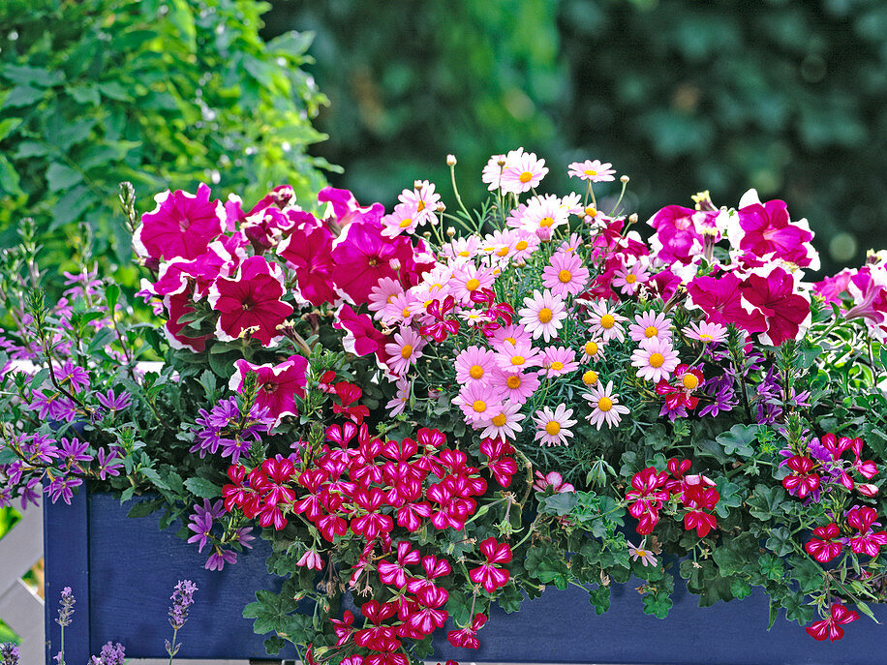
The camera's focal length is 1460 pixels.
A grasp on the magenta petunia flower @ column 179, row 225 requires a jaw opening of about 8.0 centimeters.
The scene depth at the geranium flower cluster @ column 382, row 565 is 113.6 centimeters.
The Euclidean distance from the geranium flower cluster @ column 382, row 565 to the magenta petunia flower @ column 179, row 225 measures 32.7 centimeters.
